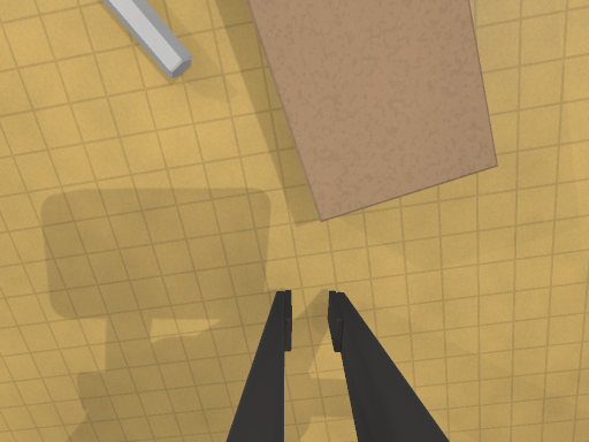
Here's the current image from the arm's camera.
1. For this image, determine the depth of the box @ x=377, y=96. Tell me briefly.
Looks like 8.8 centimeters.
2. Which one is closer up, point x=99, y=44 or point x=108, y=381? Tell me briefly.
Closer: point x=99, y=44
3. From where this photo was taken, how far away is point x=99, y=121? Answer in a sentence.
The camera is 11.3 centimeters from point x=99, y=121.
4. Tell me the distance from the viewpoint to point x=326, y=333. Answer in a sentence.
Point x=326, y=333 sits about 13.5 centimeters away.
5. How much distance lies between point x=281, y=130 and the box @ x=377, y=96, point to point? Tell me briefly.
3.6 centimeters
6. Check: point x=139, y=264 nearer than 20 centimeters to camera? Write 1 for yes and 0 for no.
1
